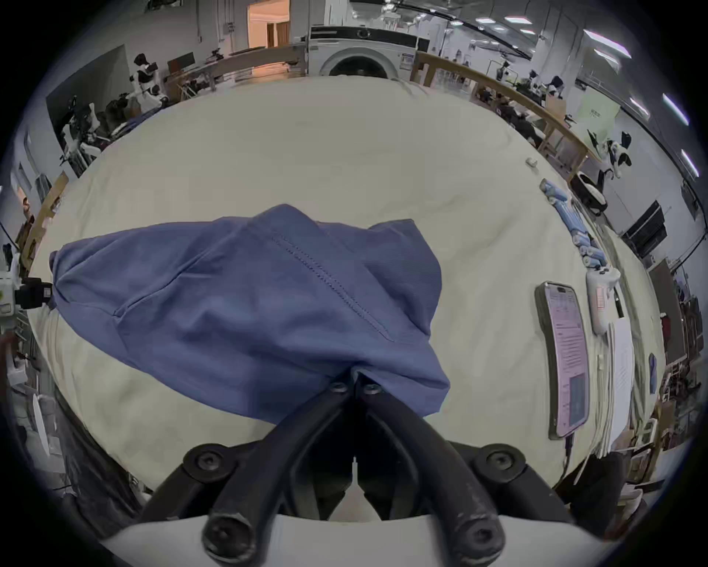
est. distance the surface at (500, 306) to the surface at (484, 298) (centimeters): 1.9
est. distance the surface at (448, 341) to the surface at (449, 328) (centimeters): 1.0
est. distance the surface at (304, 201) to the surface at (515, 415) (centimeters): 26.4
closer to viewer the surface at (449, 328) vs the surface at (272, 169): surface at (449, 328)
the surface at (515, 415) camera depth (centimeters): 11.2
